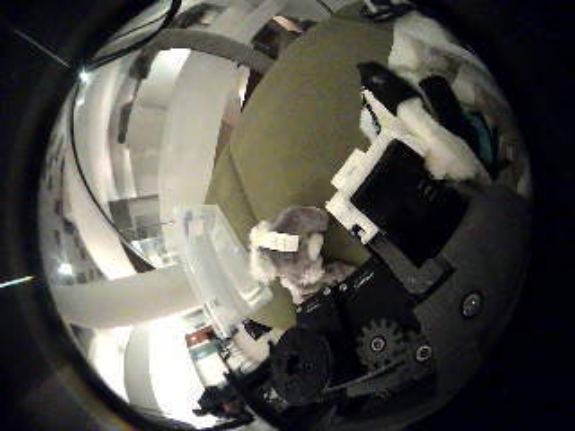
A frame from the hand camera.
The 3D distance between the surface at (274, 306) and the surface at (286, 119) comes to 21 in.
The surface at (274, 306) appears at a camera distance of 16 in.
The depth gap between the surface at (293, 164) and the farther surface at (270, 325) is 8 in.
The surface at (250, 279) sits 14 in from the camera.
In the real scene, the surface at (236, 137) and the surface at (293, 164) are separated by 11 in, point to point.
